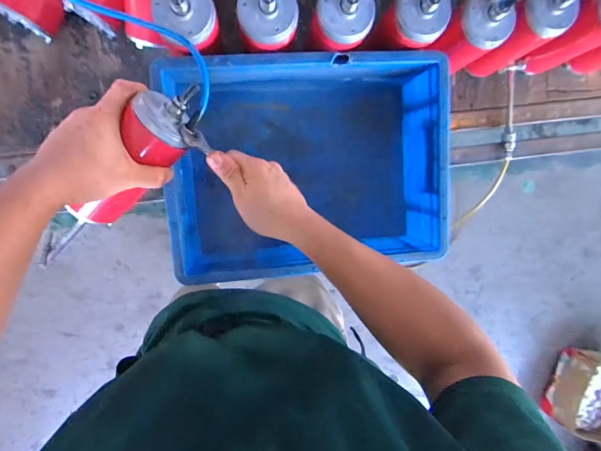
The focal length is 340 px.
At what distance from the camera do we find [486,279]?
61.71 inches

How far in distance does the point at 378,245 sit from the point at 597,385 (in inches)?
63.24

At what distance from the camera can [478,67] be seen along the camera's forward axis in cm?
64.4

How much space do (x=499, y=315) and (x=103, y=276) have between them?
173.3 cm

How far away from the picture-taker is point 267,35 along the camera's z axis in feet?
1.396

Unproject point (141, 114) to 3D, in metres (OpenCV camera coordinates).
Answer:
(-0.163, -0.113, 0.353)

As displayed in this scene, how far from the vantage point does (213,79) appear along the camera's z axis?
1.494ft

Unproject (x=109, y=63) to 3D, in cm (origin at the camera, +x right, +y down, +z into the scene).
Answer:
(-31.3, -26.5, 56.4)

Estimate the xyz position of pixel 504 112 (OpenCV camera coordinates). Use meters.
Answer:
(0.379, -0.211, 0.641)

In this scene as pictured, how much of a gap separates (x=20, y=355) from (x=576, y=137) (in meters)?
1.857

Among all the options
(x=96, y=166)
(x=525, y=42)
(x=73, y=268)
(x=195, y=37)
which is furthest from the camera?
(x=73, y=268)

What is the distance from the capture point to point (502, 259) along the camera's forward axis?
5.038 ft

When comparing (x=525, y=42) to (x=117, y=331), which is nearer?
(x=525, y=42)

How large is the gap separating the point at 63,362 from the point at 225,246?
1.167 metres

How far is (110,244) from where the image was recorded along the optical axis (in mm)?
1356

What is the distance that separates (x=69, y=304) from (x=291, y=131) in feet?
4.045

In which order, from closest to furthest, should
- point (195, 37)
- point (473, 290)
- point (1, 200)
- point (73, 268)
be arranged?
point (1, 200) → point (195, 37) → point (73, 268) → point (473, 290)

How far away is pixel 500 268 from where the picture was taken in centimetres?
155.3

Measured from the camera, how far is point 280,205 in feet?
1.243

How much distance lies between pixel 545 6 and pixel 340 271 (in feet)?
1.508

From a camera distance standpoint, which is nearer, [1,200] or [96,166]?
[1,200]

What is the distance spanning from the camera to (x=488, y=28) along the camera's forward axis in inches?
18.05

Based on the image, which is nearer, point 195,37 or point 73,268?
point 195,37
